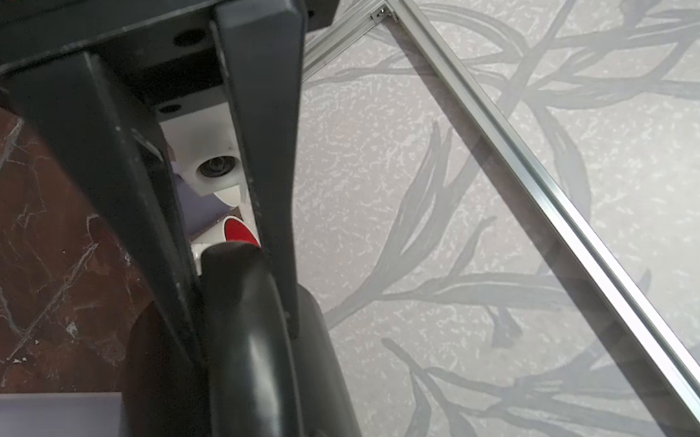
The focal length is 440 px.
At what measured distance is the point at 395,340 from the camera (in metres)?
0.63

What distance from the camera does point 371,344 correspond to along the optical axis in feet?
2.11

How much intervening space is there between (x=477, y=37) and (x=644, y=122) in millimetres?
236

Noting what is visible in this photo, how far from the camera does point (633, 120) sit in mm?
612

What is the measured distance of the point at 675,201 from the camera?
1.895 feet

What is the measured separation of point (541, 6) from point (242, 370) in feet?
2.41

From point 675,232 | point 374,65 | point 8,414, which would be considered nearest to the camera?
point 8,414

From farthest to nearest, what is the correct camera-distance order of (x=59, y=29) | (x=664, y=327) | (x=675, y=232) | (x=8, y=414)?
(x=675, y=232)
(x=664, y=327)
(x=8, y=414)
(x=59, y=29)

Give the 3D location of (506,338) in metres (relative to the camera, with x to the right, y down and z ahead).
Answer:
(0.182, 0.136, 0.594)

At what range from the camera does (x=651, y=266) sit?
22.38 inches

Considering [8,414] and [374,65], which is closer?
[8,414]

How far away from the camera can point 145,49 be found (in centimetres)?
9.4

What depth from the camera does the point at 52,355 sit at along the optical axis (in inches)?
11.12

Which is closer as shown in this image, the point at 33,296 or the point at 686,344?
the point at 33,296

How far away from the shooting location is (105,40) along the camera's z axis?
83mm

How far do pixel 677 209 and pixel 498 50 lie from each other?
0.28 meters

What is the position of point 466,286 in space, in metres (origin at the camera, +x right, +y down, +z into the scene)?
(0.143, 0.082, 0.624)

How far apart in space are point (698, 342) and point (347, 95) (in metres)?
0.52

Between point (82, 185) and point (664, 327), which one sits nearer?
point (82, 185)

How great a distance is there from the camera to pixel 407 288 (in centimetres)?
64.7

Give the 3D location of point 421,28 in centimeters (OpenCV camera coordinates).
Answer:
(10.3, -27.8, 70.7)

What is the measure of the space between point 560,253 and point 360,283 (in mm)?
252

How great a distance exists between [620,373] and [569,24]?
419mm
